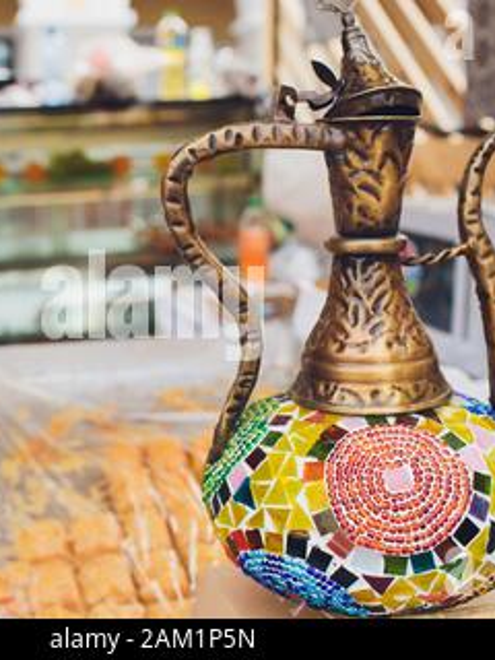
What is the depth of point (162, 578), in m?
1.225
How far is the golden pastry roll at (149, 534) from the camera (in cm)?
131.4
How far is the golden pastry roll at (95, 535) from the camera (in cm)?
133.0
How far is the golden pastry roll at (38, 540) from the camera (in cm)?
130.5
